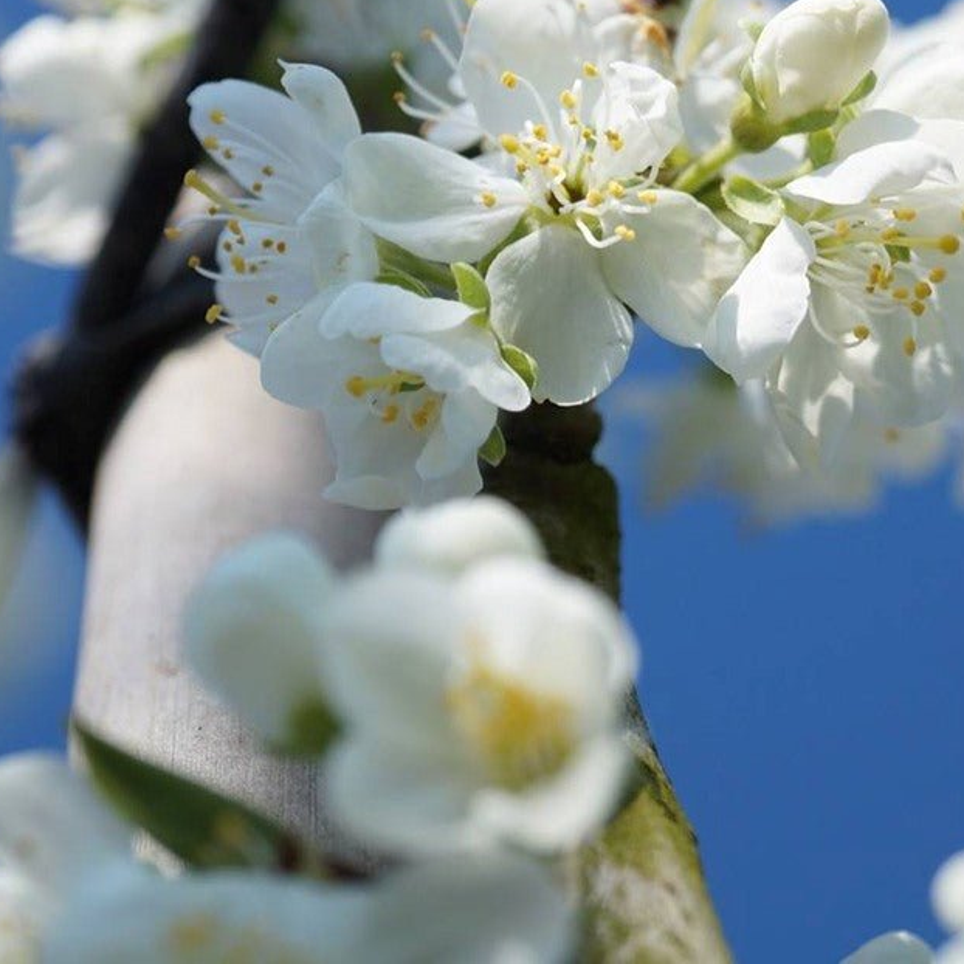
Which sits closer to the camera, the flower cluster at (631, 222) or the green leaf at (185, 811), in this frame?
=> The green leaf
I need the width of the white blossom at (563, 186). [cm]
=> 2.5 centimeters
